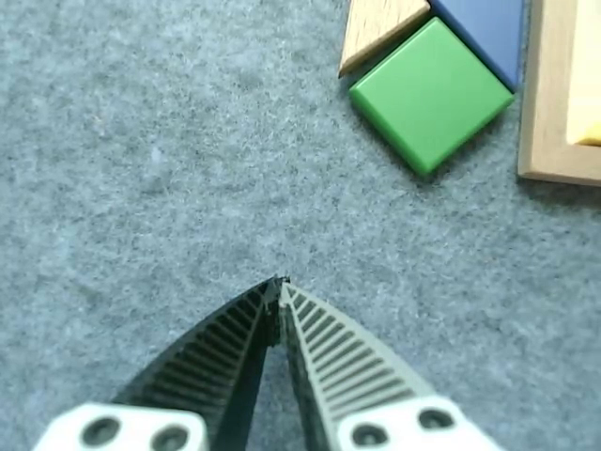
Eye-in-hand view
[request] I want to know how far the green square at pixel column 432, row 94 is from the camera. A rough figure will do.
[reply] I'd estimate 0.13 m.
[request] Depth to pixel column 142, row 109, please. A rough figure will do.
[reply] Roughly 0.14 m from the viewpoint.
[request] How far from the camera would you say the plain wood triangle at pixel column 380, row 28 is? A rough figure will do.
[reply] That's 0.13 m.
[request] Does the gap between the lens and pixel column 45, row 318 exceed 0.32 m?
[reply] no
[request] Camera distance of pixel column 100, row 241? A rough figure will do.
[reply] That's 0.14 m.
